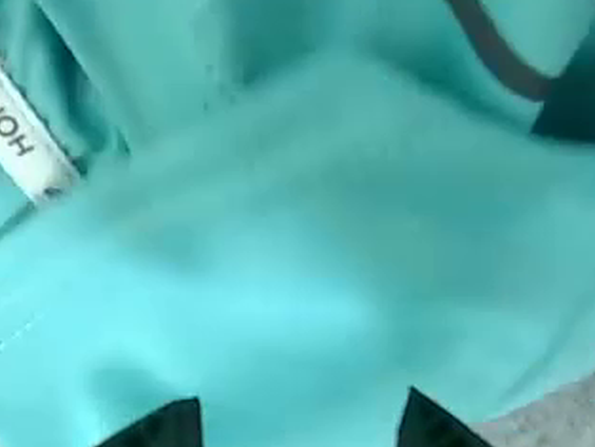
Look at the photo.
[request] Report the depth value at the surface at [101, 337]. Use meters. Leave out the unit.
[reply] 0.159
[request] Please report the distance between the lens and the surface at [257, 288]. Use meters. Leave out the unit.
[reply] 0.153
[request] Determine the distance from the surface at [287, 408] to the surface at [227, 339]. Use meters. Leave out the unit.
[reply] 0.018
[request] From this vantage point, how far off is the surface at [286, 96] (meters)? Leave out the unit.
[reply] 0.147
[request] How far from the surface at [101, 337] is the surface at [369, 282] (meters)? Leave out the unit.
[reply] 0.051
